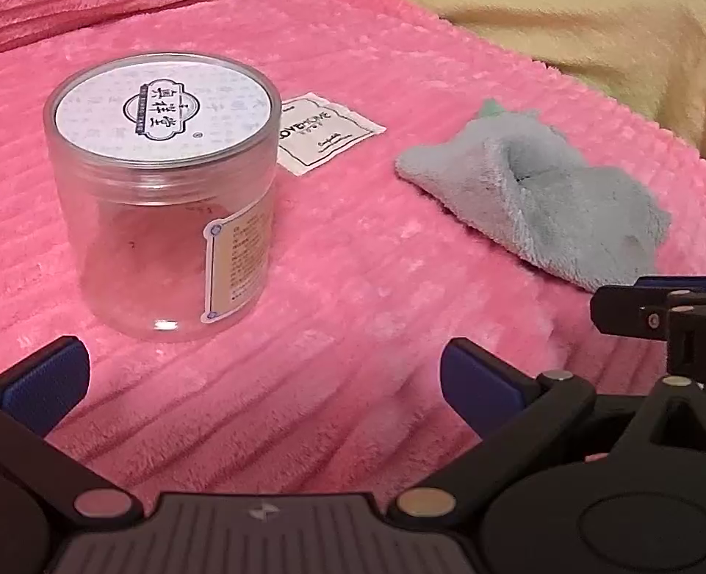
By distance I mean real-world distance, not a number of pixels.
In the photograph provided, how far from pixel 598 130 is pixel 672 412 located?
0.39m

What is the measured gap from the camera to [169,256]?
0.18m

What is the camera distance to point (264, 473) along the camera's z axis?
0.18m

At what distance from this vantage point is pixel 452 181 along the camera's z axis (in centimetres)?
28.2

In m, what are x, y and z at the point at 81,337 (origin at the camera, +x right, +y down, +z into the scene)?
(-0.107, 0.023, 0.200)

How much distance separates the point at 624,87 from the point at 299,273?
0.44 meters

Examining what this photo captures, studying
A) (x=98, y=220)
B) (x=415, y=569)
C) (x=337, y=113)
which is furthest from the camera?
(x=337, y=113)

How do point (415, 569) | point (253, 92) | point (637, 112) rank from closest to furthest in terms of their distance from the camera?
1. point (415, 569)
2. point (253, 92)
3. point (637, 112)

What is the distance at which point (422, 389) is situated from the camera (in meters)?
0.21

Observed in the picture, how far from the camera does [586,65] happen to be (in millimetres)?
503

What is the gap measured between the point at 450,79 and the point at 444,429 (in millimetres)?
318

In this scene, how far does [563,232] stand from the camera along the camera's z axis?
0.27 m

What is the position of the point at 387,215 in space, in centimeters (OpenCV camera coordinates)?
(1.8, -3.7, 28.5)

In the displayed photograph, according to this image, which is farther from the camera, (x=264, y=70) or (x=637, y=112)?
(x=637, y=112)

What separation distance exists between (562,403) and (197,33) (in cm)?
43.8

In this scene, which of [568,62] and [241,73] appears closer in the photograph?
[241,73]

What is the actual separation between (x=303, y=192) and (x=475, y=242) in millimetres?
95

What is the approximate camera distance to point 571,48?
0.50m

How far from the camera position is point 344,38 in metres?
0.45

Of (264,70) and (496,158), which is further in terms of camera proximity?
(264,70)

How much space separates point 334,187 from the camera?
0.970ft

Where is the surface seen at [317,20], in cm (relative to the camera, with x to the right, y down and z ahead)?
(-2.9, -25.4, 48.6)

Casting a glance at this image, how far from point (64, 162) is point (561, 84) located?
1.561ft
